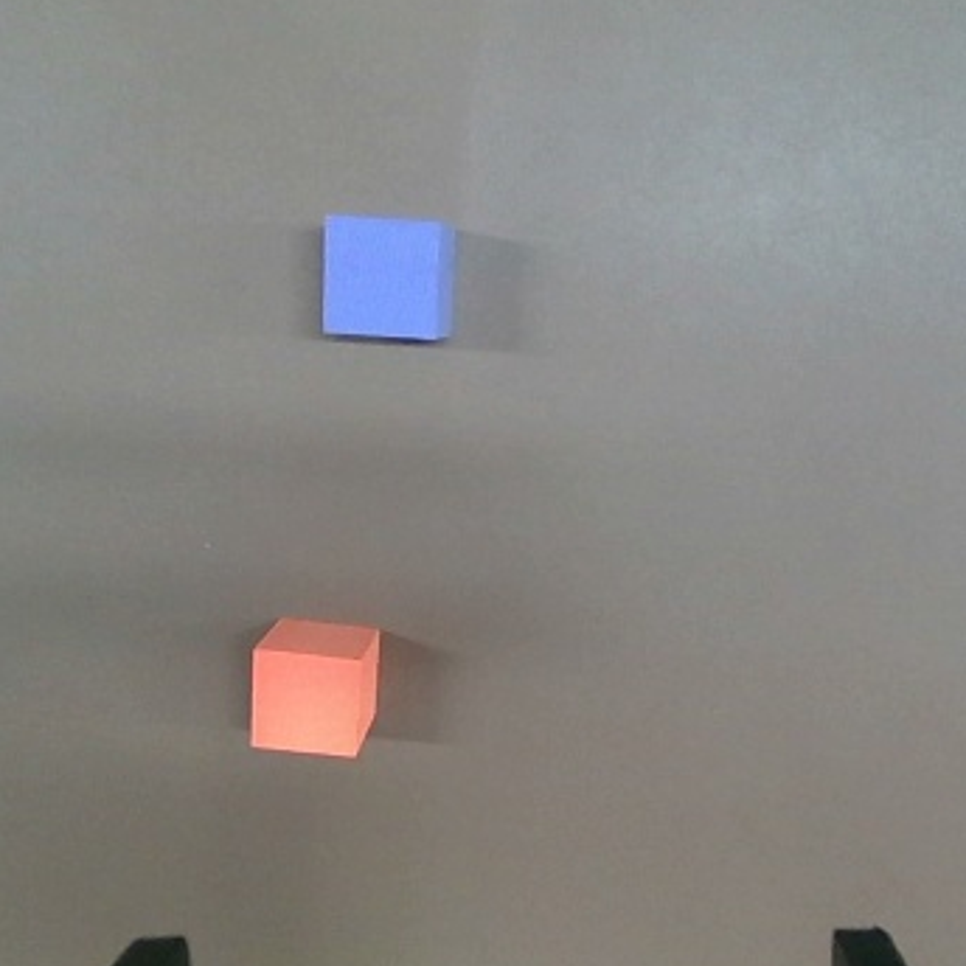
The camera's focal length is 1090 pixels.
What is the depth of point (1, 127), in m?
0.60
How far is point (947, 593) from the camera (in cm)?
65.6
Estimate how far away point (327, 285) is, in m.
0.57
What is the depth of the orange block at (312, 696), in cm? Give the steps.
Physical size ≈ 7.7 cm
Edge pixels: (308, 750), (319, 622)
Size in pixels = √((319 − 308)² + (750 − 622)²) = 128 px
Distance from the camera = focal length × physical size ÷ size in pixels = 1090 × 7.7 ÷ 128 = 65.6 cm
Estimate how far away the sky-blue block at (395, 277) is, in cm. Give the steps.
Physical size ≈ 6.5 cm
Edge pixels: (327, 275), (454, 280)
Size in pixels = √((454 − 327)² + (280 − 275)²) = 127 px
Distance from the camera = focal length × physical size ÷ size in pixels = 1090 × 6.5 ÷ 127 = 55.8 cm
